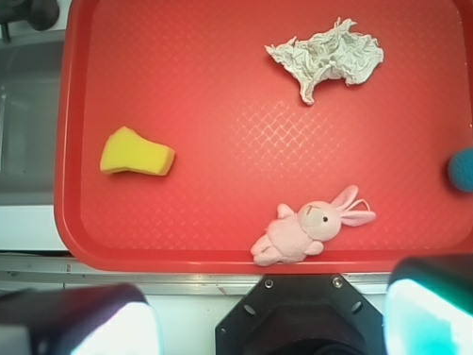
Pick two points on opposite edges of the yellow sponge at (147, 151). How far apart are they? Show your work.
Real span ≈ 6.0 cm
Edges: (102, 149), (174, 153)
Apparent span = √((174 - 102)² + (153 - 149)²) = 72 px
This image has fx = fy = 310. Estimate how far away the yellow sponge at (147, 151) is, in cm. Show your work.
Depth = focal length · real span / apparent span = 310 · 6.0 / 72 = 25.8 cm
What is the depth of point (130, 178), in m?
0.286
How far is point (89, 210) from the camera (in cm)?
28.4
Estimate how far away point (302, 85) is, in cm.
28.0
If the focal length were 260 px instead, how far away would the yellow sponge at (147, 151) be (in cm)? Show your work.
Depth = focal length · real span / apparent span = 260 · 6.0 / 72 = 21.7 cm
